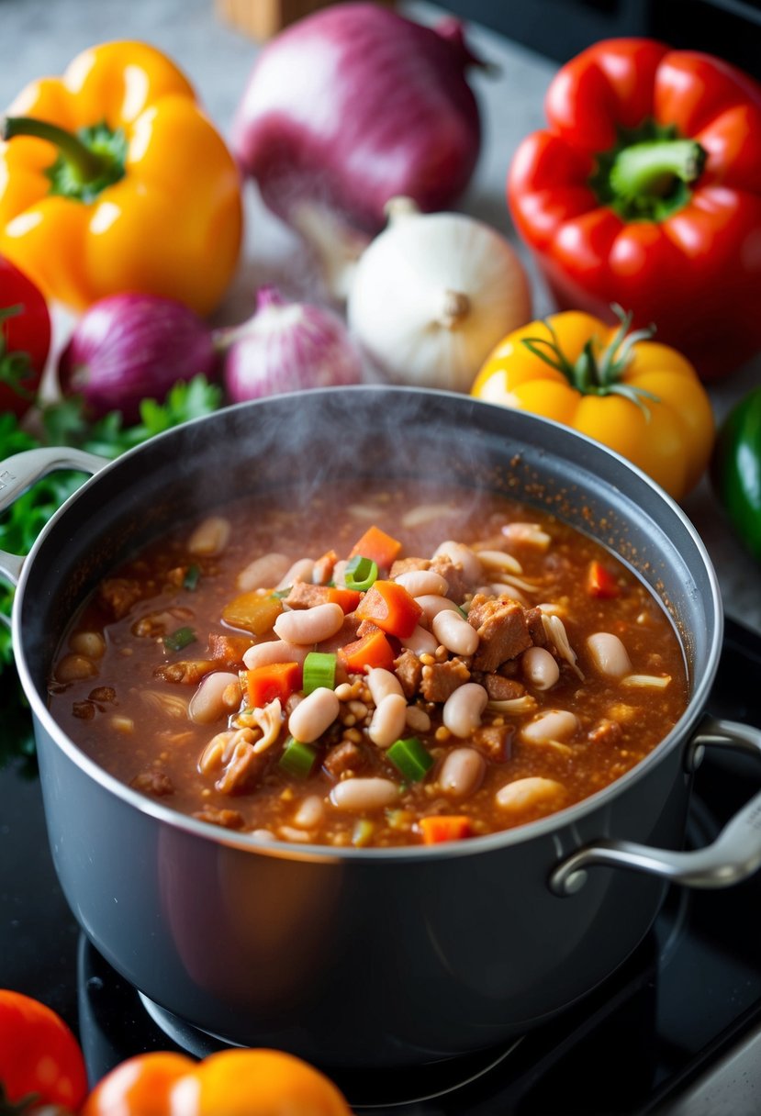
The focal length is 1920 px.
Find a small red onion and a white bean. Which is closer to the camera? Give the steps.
Small red onion: pixel (133, 352), depth ≈ 79.7 cm
White bean: pixel (309, 624), depth ≈ 62.1 cm
Depths: 62.1 < 79.7
Closer to the camera: white bean
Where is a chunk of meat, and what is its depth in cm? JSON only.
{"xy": [498, 630], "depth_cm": 62.0}
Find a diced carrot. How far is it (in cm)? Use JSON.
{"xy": [391, 608], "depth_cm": 61.8}
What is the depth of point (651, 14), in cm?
96.5
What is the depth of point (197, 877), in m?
0.525
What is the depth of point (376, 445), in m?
0.726
